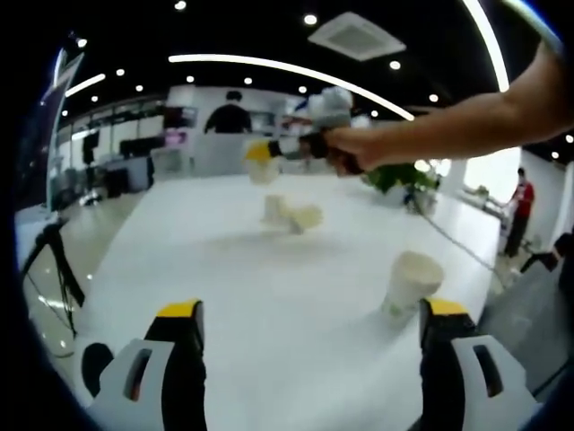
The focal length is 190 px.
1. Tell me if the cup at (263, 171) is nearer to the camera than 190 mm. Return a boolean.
False
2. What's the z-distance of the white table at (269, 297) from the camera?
Roughly 269 mm.
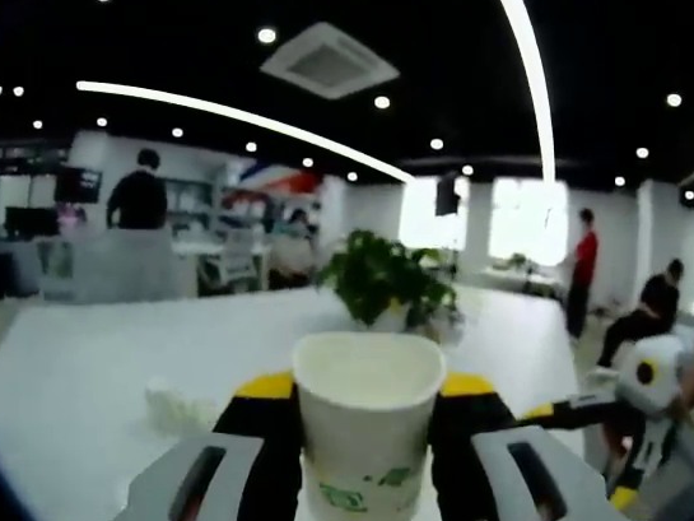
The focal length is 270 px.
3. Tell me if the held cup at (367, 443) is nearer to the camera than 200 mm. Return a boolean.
True
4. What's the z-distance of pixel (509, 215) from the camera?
Roughly 4748 mm.
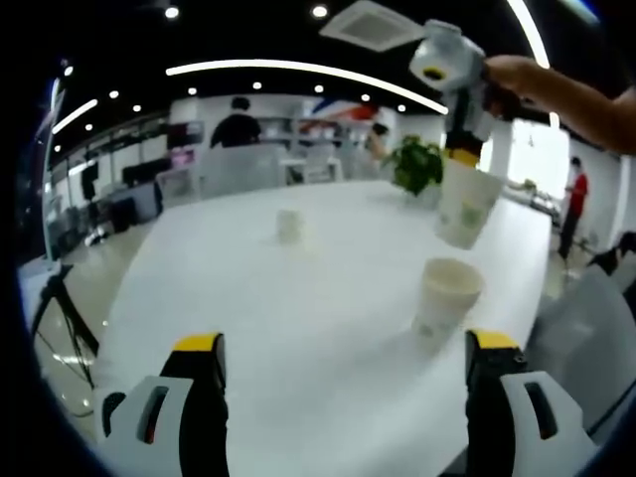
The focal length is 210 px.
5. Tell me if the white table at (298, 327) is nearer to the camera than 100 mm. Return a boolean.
False
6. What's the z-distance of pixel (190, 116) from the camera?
Roughly 3231 mm.
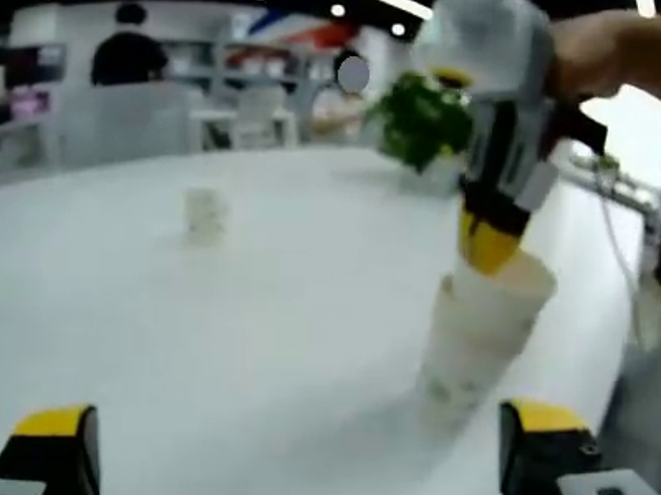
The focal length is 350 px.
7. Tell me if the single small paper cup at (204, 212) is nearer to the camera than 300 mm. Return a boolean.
False
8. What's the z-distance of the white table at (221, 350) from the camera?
Roughly 289 mm.
